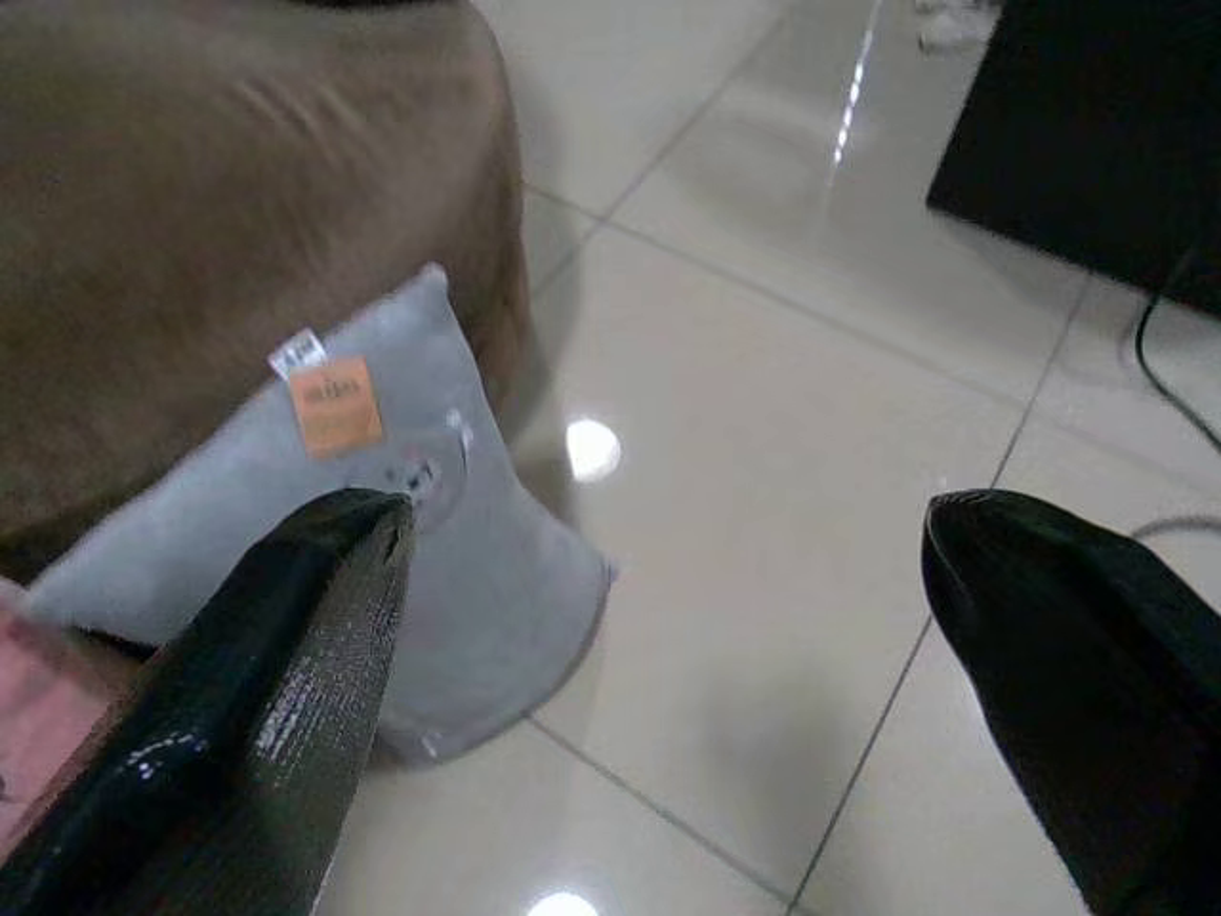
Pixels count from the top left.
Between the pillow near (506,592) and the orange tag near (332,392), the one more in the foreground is the orange tag.
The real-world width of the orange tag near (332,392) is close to 4.2 cm.
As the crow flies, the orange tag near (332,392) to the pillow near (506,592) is 21.1 cm.
